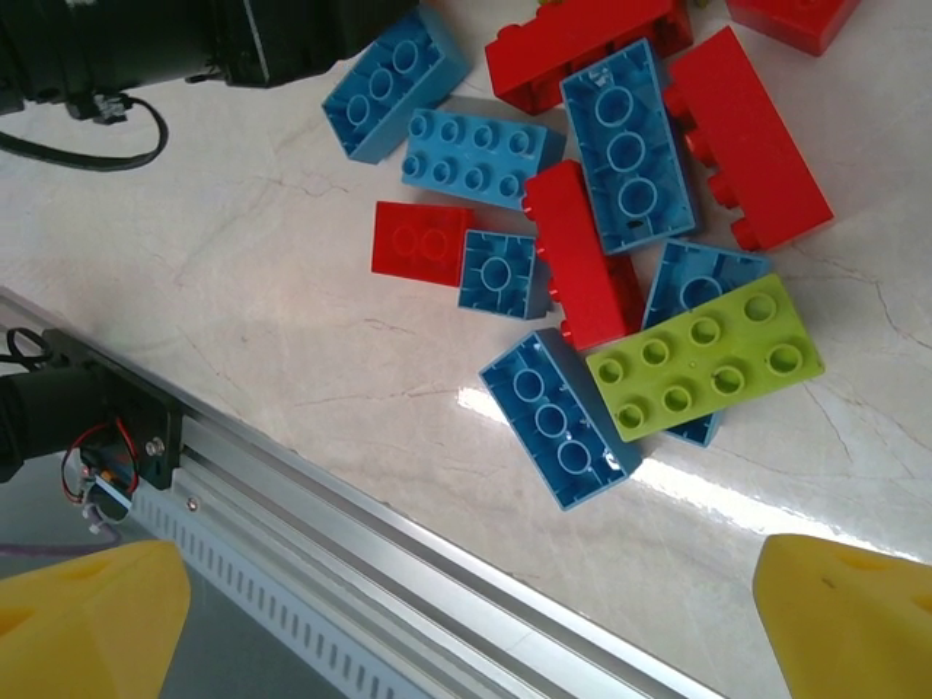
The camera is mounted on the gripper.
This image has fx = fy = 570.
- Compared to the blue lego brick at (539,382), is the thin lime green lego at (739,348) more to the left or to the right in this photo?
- Right.
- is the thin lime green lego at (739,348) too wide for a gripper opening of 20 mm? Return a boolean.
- True
